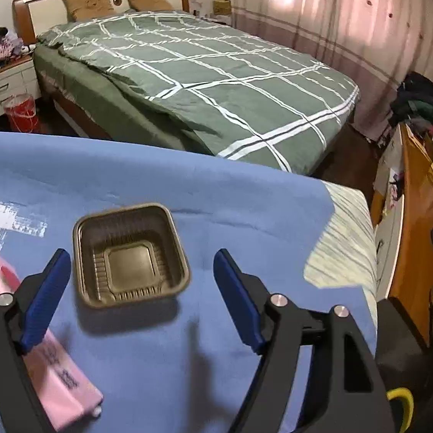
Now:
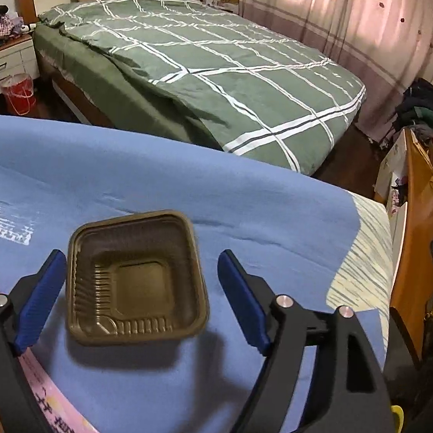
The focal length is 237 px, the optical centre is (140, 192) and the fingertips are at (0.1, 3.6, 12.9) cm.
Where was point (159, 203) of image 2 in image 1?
[150, 198]
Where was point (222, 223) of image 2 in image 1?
[203, 212]
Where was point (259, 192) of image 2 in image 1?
[236, 186]
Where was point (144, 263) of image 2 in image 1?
[133, 247]
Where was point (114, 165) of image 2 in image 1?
[113, 170]
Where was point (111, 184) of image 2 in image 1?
[110, 185]
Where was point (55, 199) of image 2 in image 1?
[65, 199]
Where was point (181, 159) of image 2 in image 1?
[169, 162]
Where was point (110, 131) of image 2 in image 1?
[107, 143]
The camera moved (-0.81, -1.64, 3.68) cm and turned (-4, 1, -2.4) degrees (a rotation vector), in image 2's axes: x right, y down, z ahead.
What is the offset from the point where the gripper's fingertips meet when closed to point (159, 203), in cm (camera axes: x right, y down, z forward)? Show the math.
Same point in image 1: (150, 198)
Lens distortion: small
With the camera's turn undone = (150, 198) rotated by (4, -1, 2.4) degrees = (146, 182)
Disparity in y = 182 - 203 = -21 px
Pixels from centre = 182 - 192 = -10 px
Depth = (focal length * move down - pixels from centre * move ahead) / disparity = (237 * (-1.64) - (-10) * 3.68) / (-21) = (-388.68 - (-36.8)) / (-21) = -351.88 / (-21) = 16.8 cm
Right of the camera = (x - centre x) * depth / focal length = (159 - 140) * 16.8 / 237 = 1.3 cm
Down from the camera = (y - centre y) * depth / focal length = (203 - 192) * 16.8 / 237 = 0.8 cm
From the fingertips = (right, down, depth) - fingertips = (1.3, 0.8, 16.8) - (0.1, 3.6, 12.9) = (1.2, -2.8, 3.9) cm
Would the fingertips close on that exact spot? no
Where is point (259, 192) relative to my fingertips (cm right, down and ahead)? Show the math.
Same point in image 1: (236, 186)
Lens distortion: too large to triangulate
Depth ≈ 15.9 cm
Right of the camera ≈ 8.8 cm
Down from the camera ≈ 0.0 cm
From the fingertips = (right, down, depth) - fingertips = (8.8, 0.0, 15.9) - (0.1, 3.6, 12.9) = (8.7, -3.6, 3.0) cm
Would the fingertips close on that exact spot? no
